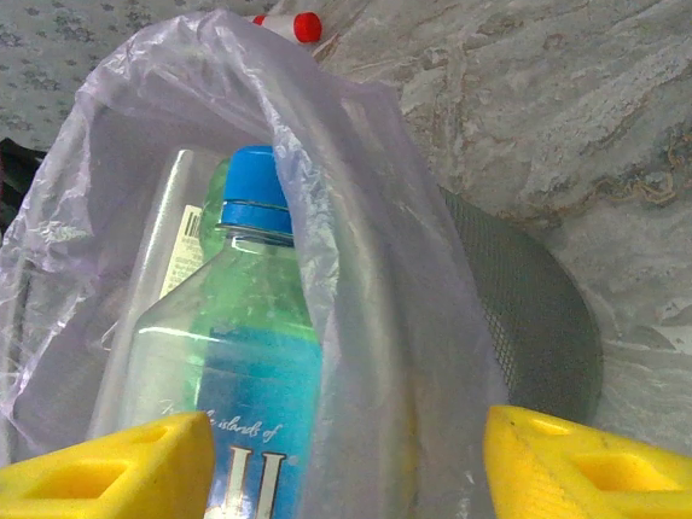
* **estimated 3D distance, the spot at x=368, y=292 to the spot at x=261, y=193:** 1.7 inches
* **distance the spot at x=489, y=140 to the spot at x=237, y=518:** 13.8 inches
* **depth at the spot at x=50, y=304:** 9.4 inches
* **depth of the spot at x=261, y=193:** 4.8 inches
